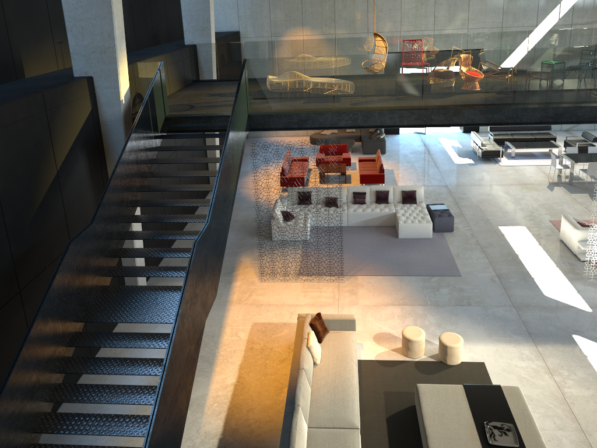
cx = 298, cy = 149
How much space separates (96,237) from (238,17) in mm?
16398

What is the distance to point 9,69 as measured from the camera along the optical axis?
905 centimetres

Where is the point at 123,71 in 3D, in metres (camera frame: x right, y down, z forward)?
(-3.24, -1.44, 9.47)

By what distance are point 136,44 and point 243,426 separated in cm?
1066

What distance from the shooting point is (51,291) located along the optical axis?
639cm

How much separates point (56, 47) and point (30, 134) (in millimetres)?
3751

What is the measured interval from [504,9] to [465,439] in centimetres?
1866

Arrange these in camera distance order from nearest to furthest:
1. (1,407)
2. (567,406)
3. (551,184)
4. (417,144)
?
(1,407) < (567,406) < (551,184) < (417,144)

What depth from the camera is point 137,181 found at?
9.11 metres

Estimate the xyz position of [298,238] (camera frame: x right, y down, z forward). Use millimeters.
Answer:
(8, 2333, 13320)

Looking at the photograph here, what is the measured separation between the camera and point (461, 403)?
23.9 ft

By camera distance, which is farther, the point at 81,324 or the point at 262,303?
the point at 262,303

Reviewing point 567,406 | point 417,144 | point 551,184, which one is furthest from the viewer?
point 417,144

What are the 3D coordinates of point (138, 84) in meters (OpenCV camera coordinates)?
(-6.92, -2.81, 22.12)

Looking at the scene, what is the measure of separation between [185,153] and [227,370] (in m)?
7.24

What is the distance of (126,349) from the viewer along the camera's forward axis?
9.40 meters

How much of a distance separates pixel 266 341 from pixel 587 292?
21.8 feet

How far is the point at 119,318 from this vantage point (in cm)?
704

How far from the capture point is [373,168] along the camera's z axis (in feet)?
57.1

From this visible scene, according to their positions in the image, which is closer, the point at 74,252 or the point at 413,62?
the point at 74,252

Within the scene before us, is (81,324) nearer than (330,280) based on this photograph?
Yes

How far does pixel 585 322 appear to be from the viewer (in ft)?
31.4

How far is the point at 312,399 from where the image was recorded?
750cm
